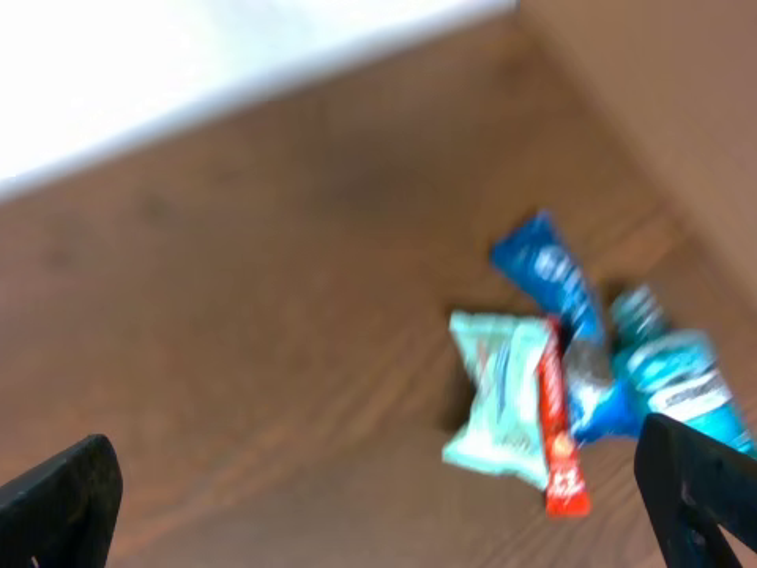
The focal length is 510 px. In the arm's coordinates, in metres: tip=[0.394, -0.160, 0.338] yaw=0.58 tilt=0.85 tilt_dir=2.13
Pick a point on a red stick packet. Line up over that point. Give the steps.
Red stick packet: pixel (566, 496)
Where the gripper would land: (357, 500)
Offset right in the picture ~ 0.168 m
Offset up in the picture ~ 0.003 m
Picture right, in the arm's axes = (cos(yaw), sin(yaw)) = (cos(0.58), sin(0.58)) = (0.836, 0.548)
Picture up, in the arm's axes = (-sin(yaw), cos(yaw)) = (-0.548, 0.836)
Move = offset right * picture right + offset up * picture up = 0.168 * (0.836, 0.548) + 0.003 * (-0.548, 0.836) = (0.139, 0.095) m
Target = tip + move = (0.394, -0.160) + (0.139, 0.095) = (0.533, -0.065) m
Length of the move = sqrt(0.139**2 + 0.095**2) = 0.168 m
Lined up before moving (within 0.02 m)? 0.168 >= 0.02, so no
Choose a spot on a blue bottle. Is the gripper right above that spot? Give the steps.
Blue bottle: pixel (664, 360)
Where the gripper would land: (357, 500)
Offset right in the picture ~ 0.250 m
Offset up in the picture ~ 0.104 m
Picture right, in the arm's axes = (cos(yaw), sin(yaw)) = (cos(0.58), sin(0.58)) = (0.836, 0.548)
Picture up, in the arm's axes = (-sin(yaw), cos(yaw)) = (-0.548, 0.836)
Move = offset right * picture right + offset up * picture up = 0.250 * (0.836, 0.548) + 0.104 * (-0.548, 0.836) = (0.152, 0.224) m
Target = tip + move = (0.394, -0.160) + (0.152, 0.224) = (0.546, 0.064) m
Length of the move = sqrt(0.152**2 + 0.224**2) = 0.271 m
Lined up (within 0.02 m)? 0.271 >= 0.02, so no
